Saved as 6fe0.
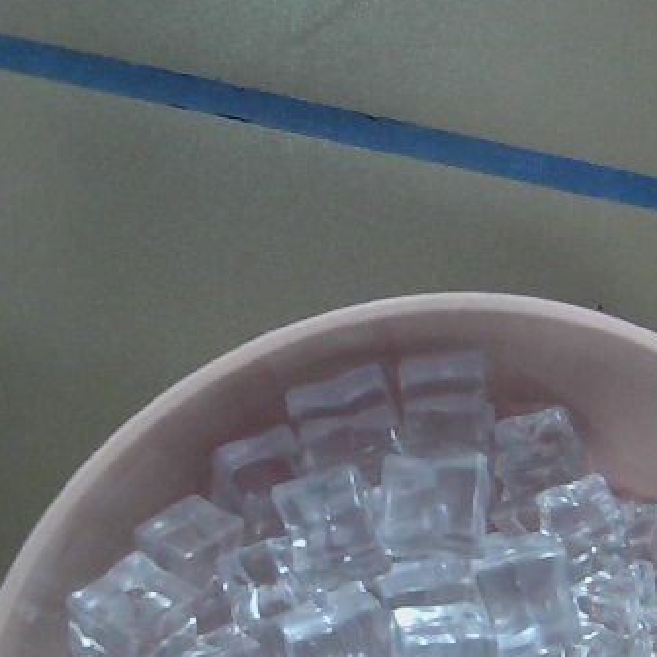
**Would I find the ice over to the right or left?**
right

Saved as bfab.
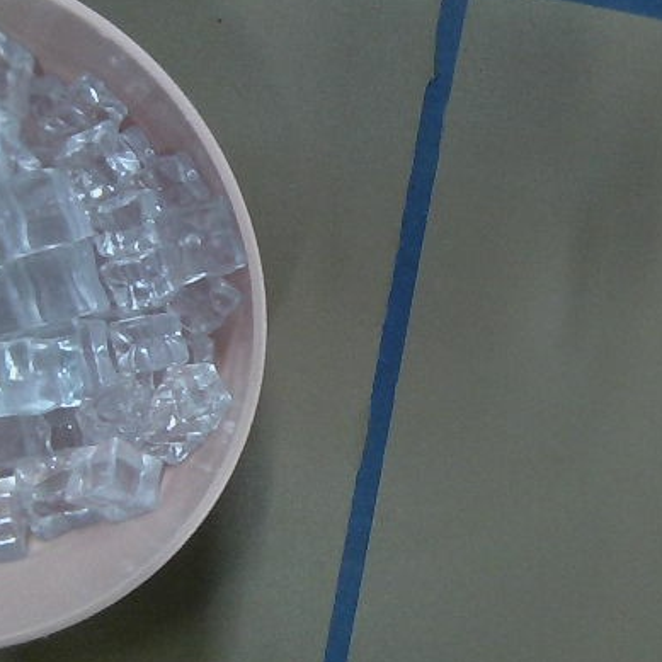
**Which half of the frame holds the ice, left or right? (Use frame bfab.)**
left

